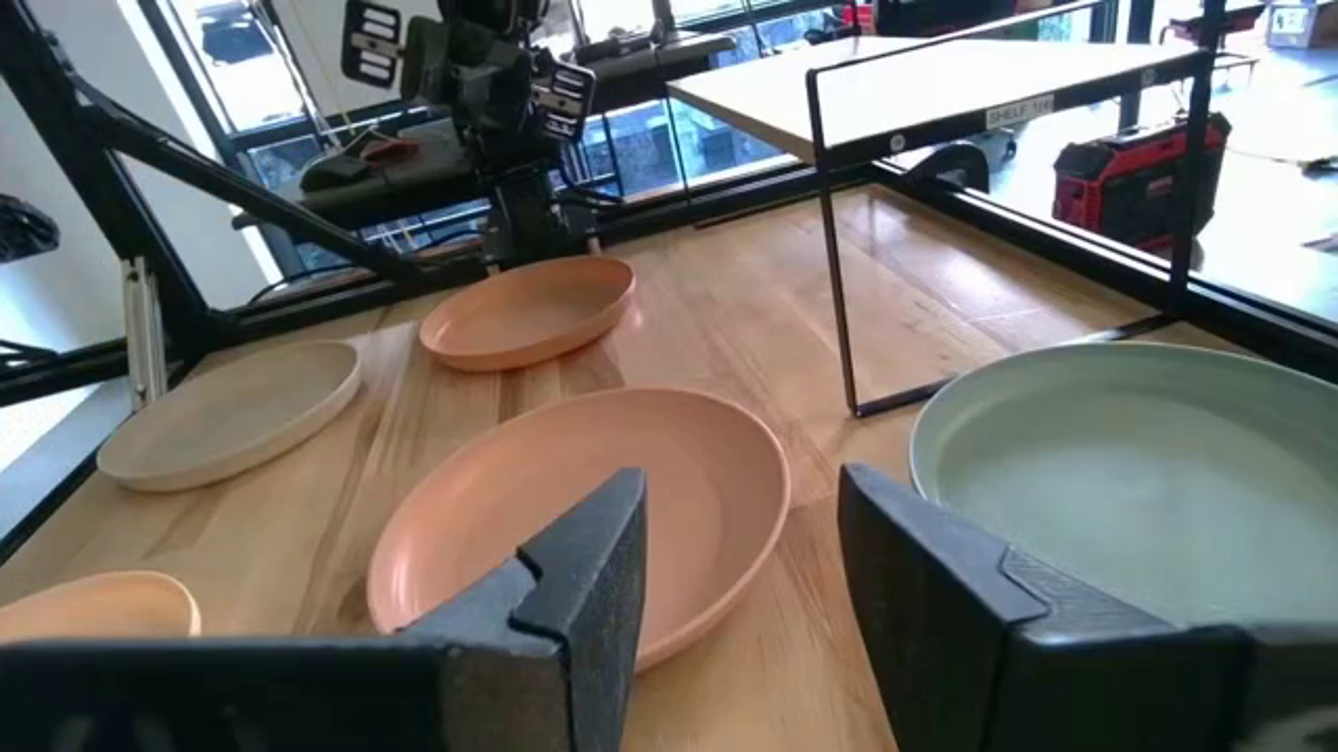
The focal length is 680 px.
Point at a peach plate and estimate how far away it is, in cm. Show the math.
Position in the image: (517, 320)
Edge pixels: (428, 348), (634, 279)
Size in the image = √((634 - 428)² + (348 - 279)²) = 217 px
True size ≈ 17.9 cm
Distance = focal length × true size / size in the image = 680 × 17.9 / 217 = 56.1 cm
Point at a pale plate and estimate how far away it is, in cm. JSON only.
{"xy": [254, 408], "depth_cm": 55.0}
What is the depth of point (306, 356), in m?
0.598
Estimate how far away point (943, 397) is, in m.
0.349
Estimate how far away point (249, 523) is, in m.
0.406
